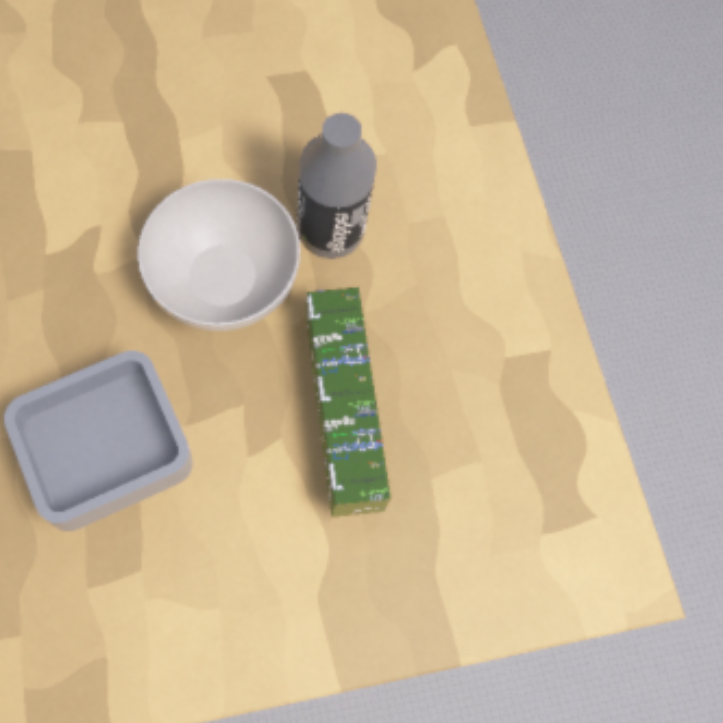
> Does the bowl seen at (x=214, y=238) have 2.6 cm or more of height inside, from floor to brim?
yep
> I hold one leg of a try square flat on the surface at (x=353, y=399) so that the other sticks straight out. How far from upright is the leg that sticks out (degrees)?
0
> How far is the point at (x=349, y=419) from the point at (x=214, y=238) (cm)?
21.8
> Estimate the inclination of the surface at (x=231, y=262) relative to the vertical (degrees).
90
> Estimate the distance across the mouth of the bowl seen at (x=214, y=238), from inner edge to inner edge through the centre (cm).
13.1
